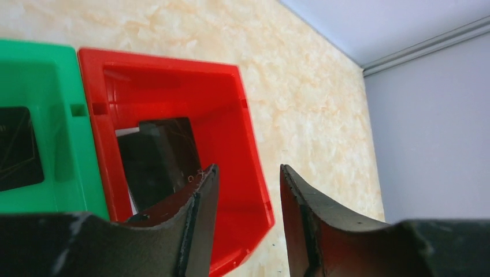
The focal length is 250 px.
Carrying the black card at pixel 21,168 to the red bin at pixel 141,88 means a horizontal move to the right in the frame.
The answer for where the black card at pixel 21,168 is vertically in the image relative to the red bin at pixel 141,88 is down.
